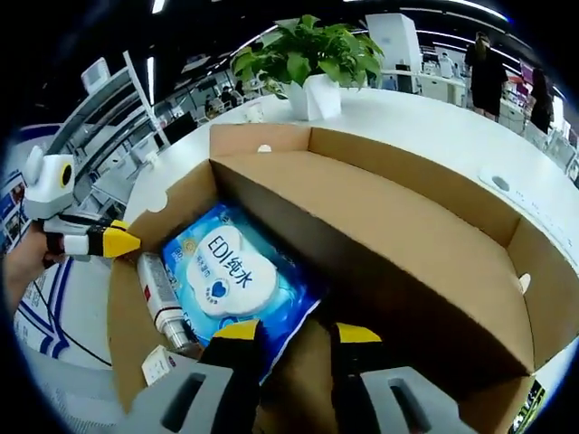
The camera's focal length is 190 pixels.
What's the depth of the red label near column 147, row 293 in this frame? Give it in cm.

14.0cm.

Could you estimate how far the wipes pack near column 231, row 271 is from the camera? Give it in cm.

15.7cm.

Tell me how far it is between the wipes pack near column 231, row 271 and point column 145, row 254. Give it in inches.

4.5in.

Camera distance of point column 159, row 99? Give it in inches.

139.3in.

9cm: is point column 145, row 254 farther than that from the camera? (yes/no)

Yes.

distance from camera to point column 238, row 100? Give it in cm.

471.0cm.

